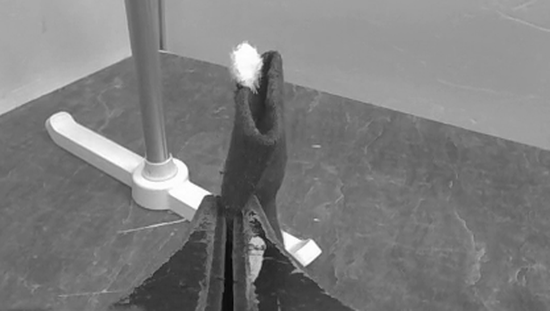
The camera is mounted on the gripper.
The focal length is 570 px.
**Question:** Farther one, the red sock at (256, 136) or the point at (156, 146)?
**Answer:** point at (156, 146)

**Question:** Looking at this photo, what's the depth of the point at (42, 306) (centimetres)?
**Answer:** 44.3

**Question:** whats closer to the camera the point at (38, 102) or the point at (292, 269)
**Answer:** point at (292, 269)

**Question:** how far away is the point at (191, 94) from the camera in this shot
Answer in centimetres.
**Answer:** 79.7

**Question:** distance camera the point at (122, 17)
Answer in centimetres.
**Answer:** 90.0

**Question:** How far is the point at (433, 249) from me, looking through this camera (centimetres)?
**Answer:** 53.2

